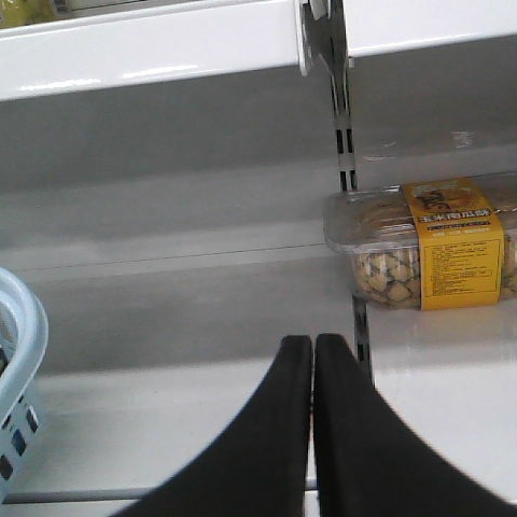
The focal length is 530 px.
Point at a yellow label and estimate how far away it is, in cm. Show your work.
Position in the image: (456, 243)
Edges: (419, 249), (505, 235)
Size in pixels = √((505 - 419)² + (249 - 235)²) = 87 px
Actual size ≈ 7.4 cm
Depth = focal length × actual size / size in pixels = 530 × 7.4 / 87 = 45.1 cm
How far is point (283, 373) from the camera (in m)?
0.10
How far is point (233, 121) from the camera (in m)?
0.61
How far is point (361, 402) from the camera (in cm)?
8.7
